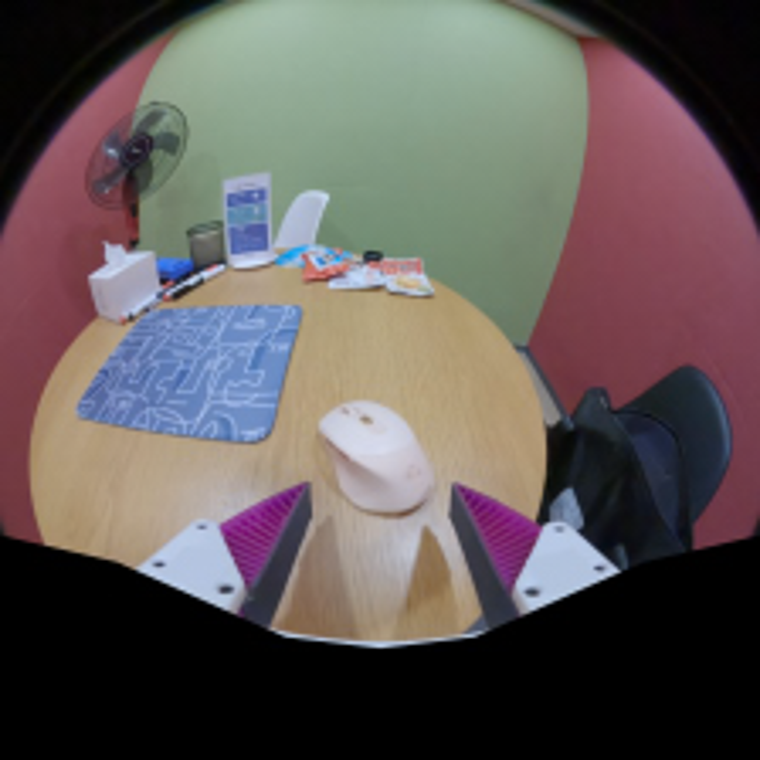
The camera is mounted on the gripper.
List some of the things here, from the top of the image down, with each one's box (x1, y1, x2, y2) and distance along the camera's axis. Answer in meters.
- white sign stand: [224, 173, 275, 268]; 0.456 m
- white chair: [275, 190, 329, 248]; 0.910 m
- snack packet: [302, 248, 356, 282]; 0.512 m
- snack packet: [380, 258, 424, 275]; 0.572 m
- blue box: [156, 258, 193, 282]; 0.450 m
- snack packet: [329, 265, 383, 288]; 0.523 m
- snack packet: [387, 275, 434, 295]; 0.522 m
- blue patterned mouse pad: [78, 305, 302, 441]; 0.300 m
- pink computer mouse: [319, 400, 434, 512]; 0.204 m

